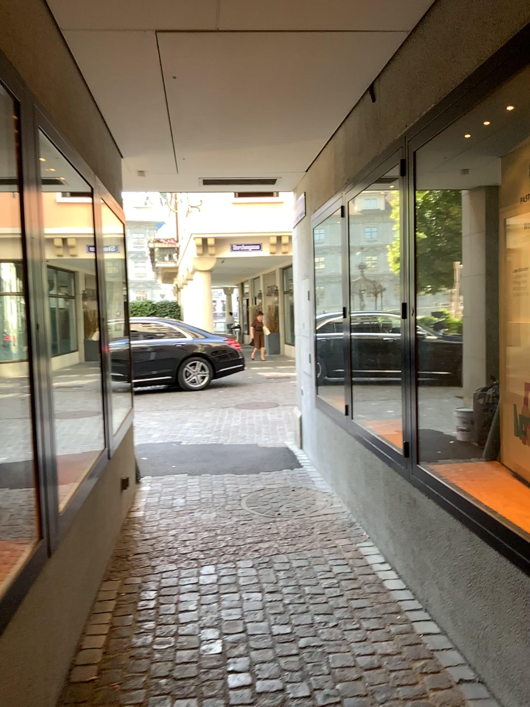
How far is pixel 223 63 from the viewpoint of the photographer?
112 inches

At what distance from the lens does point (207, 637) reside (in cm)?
253

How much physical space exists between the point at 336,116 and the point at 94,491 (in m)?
2.58

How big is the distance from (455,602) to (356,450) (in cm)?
147

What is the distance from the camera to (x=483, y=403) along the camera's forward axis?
2.79 meters

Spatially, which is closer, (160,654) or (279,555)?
(160,654)

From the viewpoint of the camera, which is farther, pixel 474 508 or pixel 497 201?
pixel 497 201

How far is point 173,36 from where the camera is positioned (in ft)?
8.39

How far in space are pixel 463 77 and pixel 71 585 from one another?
2.50m

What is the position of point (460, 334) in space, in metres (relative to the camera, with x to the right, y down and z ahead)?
(0.93, -0.08, 2.81)

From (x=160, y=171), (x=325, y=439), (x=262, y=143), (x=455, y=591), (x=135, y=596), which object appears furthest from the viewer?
(x=160, y=171)

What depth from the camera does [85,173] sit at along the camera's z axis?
313cm

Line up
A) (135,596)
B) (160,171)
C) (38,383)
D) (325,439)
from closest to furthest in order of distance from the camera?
(38,383) → (135,596) → (325,439) → (160,171)

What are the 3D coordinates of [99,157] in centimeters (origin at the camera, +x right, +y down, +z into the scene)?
(-96, -112, 340)

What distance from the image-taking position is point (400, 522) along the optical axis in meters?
3.00

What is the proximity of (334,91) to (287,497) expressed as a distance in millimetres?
2771

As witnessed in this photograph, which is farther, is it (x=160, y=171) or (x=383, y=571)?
(x=160, y=171)

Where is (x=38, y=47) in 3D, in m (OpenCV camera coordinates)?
(-0.82, -1.10, 2.13)

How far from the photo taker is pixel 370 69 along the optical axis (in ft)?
9.69

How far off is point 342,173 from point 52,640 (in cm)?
303

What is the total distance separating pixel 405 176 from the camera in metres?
2.89

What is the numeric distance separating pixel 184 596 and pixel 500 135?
260 centimetres

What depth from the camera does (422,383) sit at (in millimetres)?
2830
